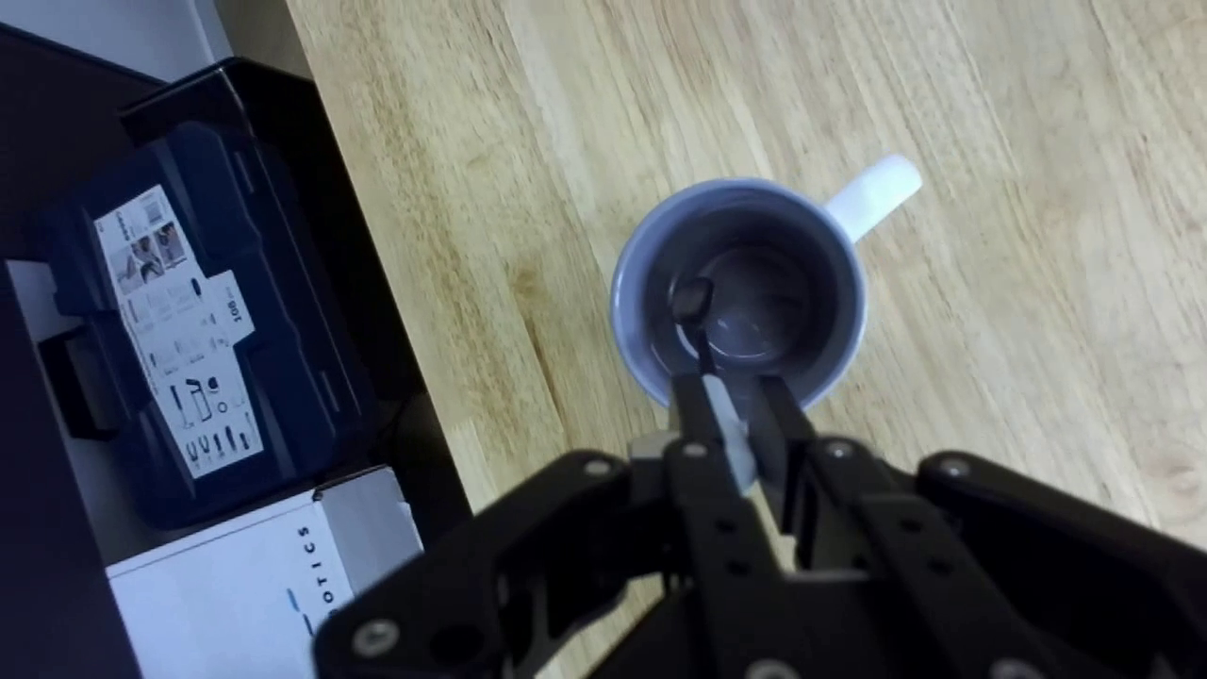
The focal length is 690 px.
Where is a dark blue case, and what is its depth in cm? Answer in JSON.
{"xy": [220, 175], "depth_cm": 68.1}
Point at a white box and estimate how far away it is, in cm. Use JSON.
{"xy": [228, 595], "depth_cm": 61.8}
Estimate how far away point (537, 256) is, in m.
0.381
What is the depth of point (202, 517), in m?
0.720
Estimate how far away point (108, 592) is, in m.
0.655
